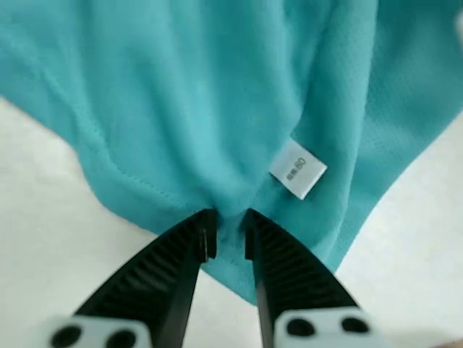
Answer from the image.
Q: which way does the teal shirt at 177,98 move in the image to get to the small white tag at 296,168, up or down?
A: down
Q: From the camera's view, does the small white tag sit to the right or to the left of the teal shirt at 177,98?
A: right
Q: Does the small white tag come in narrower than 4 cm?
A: Yes.
